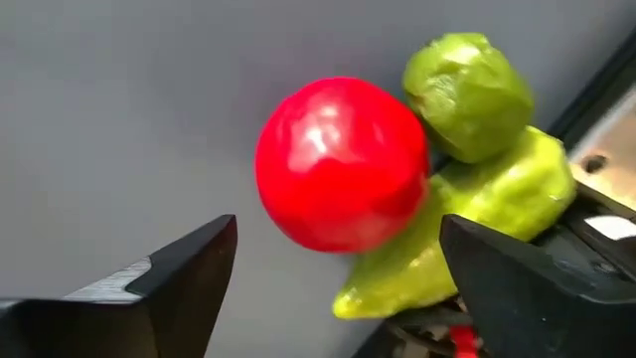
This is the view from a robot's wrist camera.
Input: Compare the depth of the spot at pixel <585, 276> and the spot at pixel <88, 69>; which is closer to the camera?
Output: the spot at pixel <585, 276>
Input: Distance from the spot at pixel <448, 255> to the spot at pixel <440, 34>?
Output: 9.9 cm
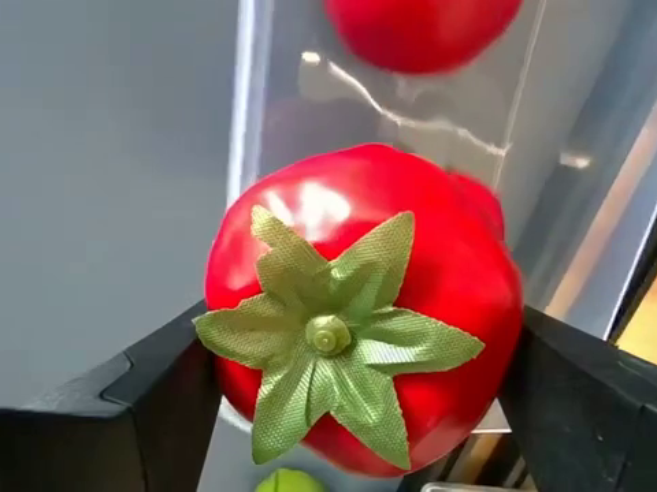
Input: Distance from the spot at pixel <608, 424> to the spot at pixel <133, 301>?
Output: 21.0 cm
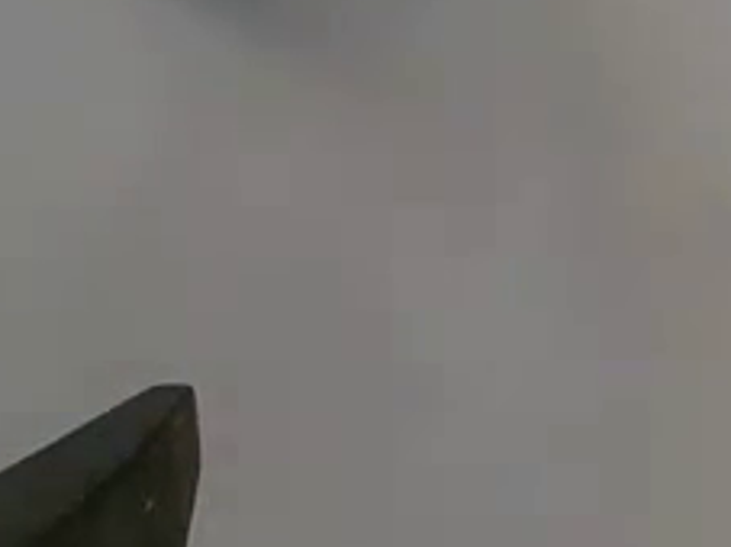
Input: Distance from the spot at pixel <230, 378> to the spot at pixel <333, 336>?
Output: 2.8 cm
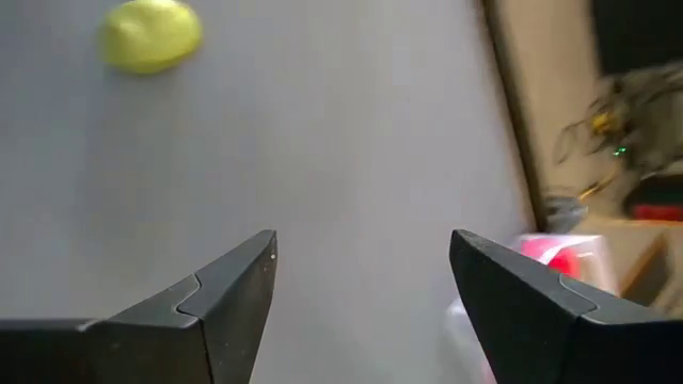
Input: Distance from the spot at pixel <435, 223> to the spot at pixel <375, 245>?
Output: 8.6 cm
